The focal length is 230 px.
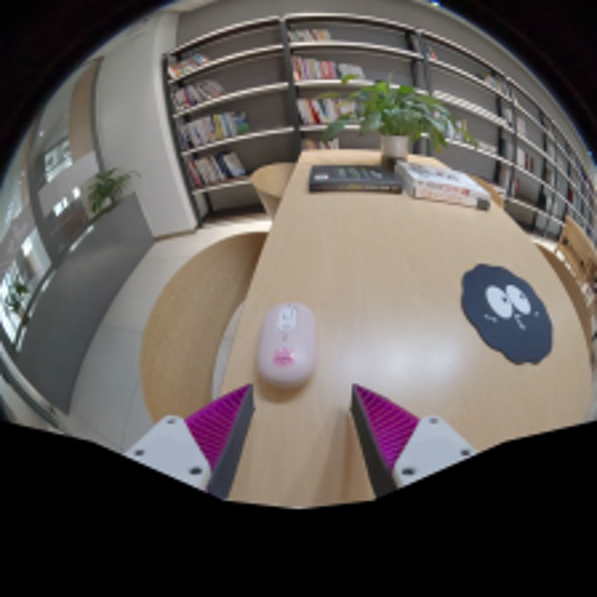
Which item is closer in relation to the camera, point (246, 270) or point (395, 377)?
point (395, 377)

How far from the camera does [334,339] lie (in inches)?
10.05

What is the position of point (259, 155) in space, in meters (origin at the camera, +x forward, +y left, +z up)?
(1.926, 0.378, 1.366)

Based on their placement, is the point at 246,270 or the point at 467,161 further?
the point at 467,161

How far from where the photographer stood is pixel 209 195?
7.516 feet

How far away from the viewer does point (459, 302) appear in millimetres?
268

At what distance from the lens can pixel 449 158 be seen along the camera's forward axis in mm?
1678

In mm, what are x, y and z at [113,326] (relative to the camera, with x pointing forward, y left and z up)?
(1437, 1523, -235)

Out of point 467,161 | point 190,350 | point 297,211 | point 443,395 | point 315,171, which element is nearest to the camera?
point 443,395

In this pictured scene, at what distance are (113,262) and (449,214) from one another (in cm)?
244.0

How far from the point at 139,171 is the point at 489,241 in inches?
103.18

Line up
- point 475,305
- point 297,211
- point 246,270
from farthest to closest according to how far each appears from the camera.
point 246,270 > point 297,211 > point 475,305

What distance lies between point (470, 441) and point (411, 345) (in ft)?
0.444

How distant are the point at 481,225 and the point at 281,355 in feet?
1.805

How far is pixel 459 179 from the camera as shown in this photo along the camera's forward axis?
502mm

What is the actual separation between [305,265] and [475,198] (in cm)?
54.4

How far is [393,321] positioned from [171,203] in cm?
237.7

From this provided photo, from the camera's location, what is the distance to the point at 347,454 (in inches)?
6.59

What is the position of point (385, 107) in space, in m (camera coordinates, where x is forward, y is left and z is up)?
(0.487, -0.262, 0.578)

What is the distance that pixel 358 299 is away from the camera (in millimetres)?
291

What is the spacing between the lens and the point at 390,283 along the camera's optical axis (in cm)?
30.5

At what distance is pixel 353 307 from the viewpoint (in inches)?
11.16
